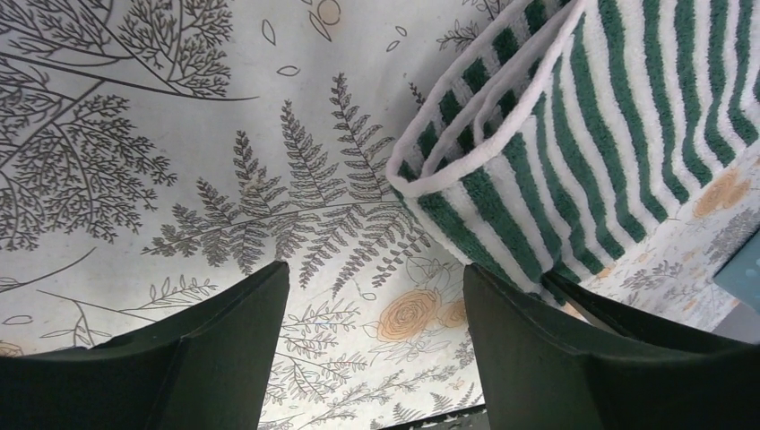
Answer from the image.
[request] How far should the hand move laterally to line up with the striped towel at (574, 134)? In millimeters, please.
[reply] 89 millimeters to the right
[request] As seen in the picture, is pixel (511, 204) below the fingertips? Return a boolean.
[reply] false
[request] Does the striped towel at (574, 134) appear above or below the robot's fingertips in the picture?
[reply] above
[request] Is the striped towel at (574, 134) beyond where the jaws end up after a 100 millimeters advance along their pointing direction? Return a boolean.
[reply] false
